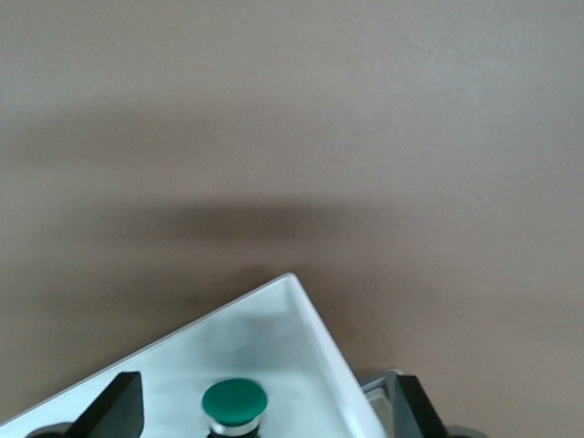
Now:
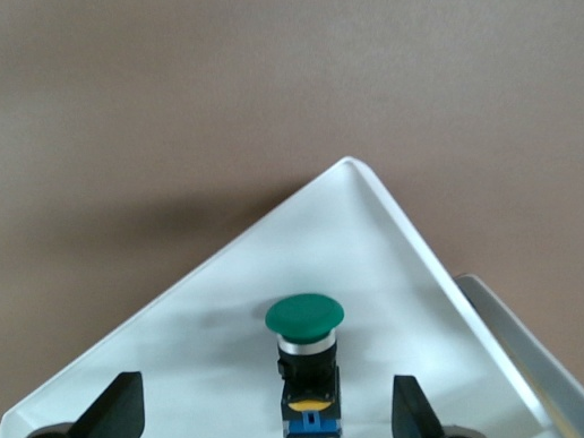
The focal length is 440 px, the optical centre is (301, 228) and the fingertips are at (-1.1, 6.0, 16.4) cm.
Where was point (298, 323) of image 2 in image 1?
[227, 408]
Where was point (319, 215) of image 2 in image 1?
[259, 316]
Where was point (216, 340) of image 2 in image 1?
[162, 405]
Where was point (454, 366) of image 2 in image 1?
out of view
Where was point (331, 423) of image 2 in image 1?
out of view
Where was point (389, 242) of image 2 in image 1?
[312, 347]
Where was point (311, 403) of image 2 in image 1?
out of view
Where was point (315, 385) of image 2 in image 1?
out of view
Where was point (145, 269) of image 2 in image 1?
[113, 329]
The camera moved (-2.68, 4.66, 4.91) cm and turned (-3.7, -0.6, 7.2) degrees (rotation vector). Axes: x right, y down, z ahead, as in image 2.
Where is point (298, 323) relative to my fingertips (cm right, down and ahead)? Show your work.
Match in image 1: (227, 408)
Lens distortion: small
With the camera's turn undone = (227, 408) rotated by (3.7, 0.6, -7.2) degrees = (254, 383)
Parallax in y = 383 - 323 = 60 px
Pixels from centre = 383 - 228 = 155 px
Depth = (focal length × move down - pixels from centre × move ahead) / parallax = (440 × 4.66 - 155 × 4.91) / 60 = (2050.4 - 761.05) / 60 = 1289.35 / 60 = 21.5 cm
Right of the camera = (x - centre x) × depth / focal length = (298 - 301) × 21.5 / 440 = -0.1 cm
Down from the camera = (y - centre y) × depth / focal length = (323 - 228) × 21.5 / 440 = 4.6 cm
Offset = (right, down, depth) - fingertips = (-0.1, 4.6, 21.5) - (-1.1, 6.0, 16.4) = (1.0, -1.4, 5.1) cm
Would the fingertips close on that exact spot? no
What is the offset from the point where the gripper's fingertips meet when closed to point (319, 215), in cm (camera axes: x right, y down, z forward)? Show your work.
Match in image 1: (259, 316)
Lens distortion: small
With the camera's turn undone = (259, 316) rotated by (3.7, 0.6, -7.2) degrees = (274, 291)
Parallax in y = 291 - 215 = 76 px
Pixels from centre = 291 - 228 = 63 px
Depth = (focal length × move down - pixels from centre × move ahead) / parallax = (440 × 4.66 - 63 × 4.91) / 76 = (2050.4 - 309.33) / 76 = 1741.07 / 76 = 22.9 cm
Right of the camera = (x - centre x) × depth / focal length = (319 - 301) × 22.9 / 440 = 0.9 cm
Down from the camera = (y - centre y) × depth / focal length = (215 - 228) × 22.9 / 440 = -0.7 cm
Offset = (right, down, depth) - fingertips = (0.9, -0.7, 22.9) - (-1.1, 6.0, 16.4) = (2.0, -6.7, 6.5) cm
Would the fingertips close on that exact spot? no
